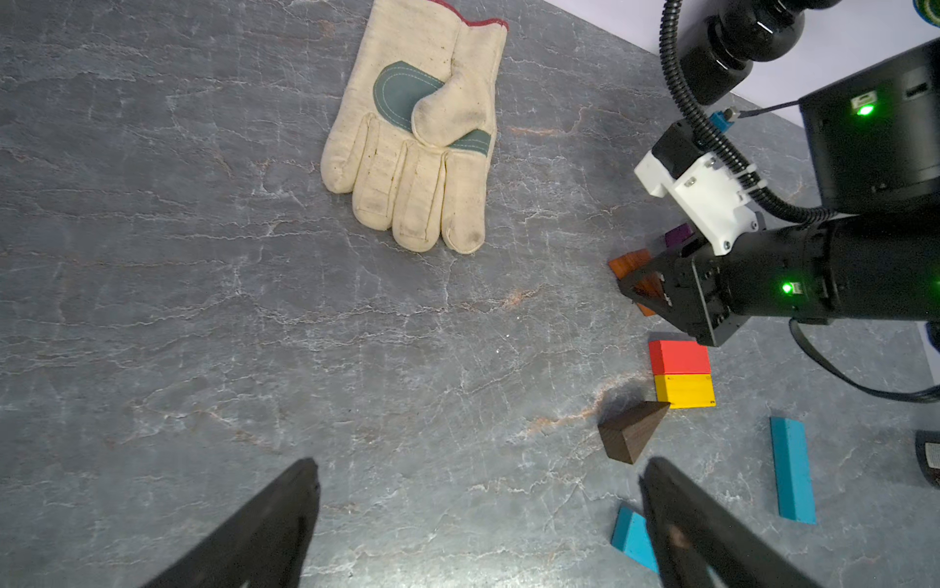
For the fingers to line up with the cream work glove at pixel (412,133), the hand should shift 0.050 m to the left.
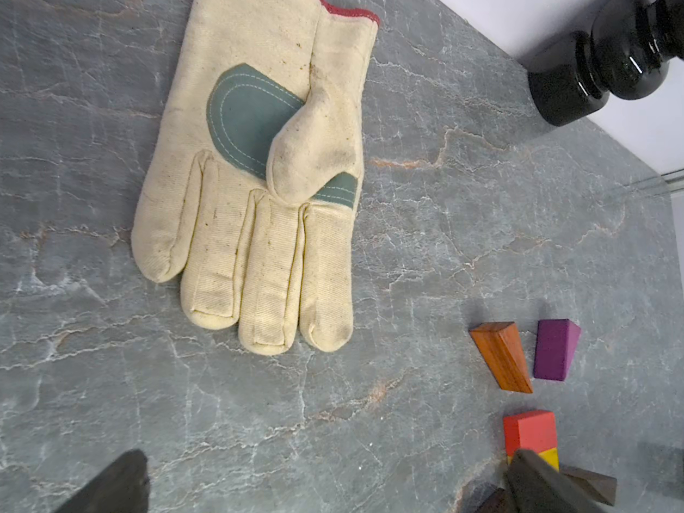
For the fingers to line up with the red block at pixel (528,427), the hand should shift 0.185 m to the right.
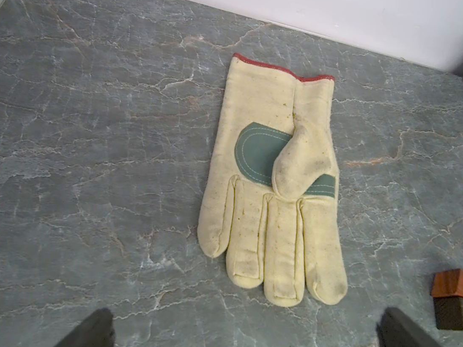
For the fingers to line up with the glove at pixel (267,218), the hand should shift 0.024 m to the right.
